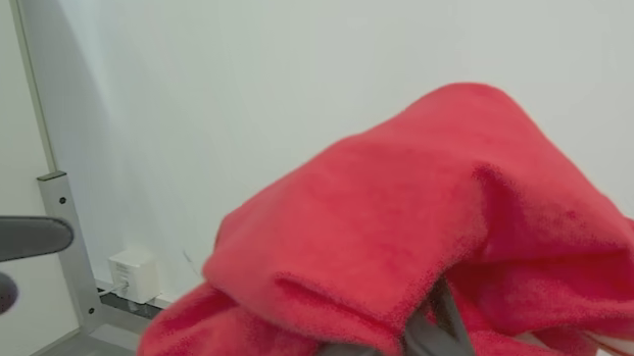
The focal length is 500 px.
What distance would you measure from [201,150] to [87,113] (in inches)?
12.06

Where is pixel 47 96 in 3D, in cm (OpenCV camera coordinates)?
(-55.2, -16.5, 114.9)

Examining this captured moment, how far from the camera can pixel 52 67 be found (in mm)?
1114

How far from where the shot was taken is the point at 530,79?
1.882 feet

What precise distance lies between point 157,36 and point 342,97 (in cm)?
37.1

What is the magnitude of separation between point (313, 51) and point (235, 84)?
0.543 feet

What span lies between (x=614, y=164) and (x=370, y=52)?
349 millimetres

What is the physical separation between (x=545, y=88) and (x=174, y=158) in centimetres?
67.6

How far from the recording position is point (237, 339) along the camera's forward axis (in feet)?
0.292

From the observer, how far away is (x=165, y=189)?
102.0 centimetres

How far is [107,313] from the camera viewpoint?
112.8 centimetres

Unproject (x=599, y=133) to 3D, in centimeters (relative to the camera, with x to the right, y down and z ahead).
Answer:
(32.8, -5.5, 54.0)

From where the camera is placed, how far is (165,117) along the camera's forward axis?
963mm

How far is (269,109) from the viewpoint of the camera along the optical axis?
82.0cm

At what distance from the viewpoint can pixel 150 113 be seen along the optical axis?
98.3cm

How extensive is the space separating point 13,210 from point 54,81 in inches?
13.08

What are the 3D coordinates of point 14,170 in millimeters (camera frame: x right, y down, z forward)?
(-489, -8, 900)

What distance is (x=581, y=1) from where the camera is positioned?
522mm
